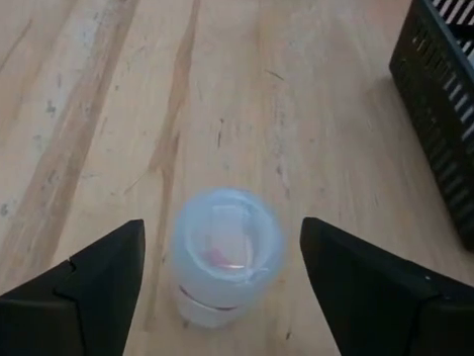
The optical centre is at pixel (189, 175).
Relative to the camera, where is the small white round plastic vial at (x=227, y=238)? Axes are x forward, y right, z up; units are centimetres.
(9.3, 1.1, -1.7)
